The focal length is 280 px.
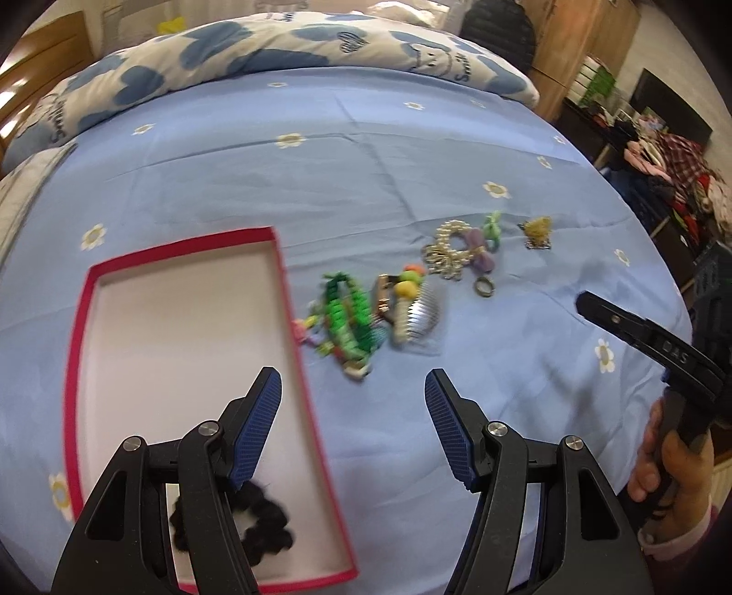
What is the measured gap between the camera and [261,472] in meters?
0.162

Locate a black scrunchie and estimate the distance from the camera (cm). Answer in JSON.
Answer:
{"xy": [270, 522], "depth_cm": 12.8}

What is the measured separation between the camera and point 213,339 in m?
0.210

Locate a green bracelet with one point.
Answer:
[346,311]

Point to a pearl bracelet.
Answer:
[446, 249]

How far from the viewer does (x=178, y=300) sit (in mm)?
223

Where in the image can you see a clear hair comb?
(422, 314)

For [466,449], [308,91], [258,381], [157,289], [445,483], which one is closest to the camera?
[466,449]

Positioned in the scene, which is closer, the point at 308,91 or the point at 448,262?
the point at 448,262

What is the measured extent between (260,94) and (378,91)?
0.912 ft

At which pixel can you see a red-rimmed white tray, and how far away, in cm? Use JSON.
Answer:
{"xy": [191, 343], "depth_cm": 20.5}

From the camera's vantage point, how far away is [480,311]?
0.859 feet

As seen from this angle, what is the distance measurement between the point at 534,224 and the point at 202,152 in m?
0.504

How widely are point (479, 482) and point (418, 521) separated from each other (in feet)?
0.459

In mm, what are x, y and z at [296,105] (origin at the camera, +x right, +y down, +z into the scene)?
(-111, -386, 450)

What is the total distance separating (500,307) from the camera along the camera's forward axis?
268mm

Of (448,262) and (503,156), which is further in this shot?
(503,156)

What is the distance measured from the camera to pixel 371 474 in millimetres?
171

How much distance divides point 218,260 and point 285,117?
1.088 feet

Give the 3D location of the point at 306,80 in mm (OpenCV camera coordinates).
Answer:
(-115, -545, 535)

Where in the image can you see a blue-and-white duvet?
(298, 50)

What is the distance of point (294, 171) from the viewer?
335 millimetres

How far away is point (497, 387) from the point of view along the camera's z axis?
0.217 metres
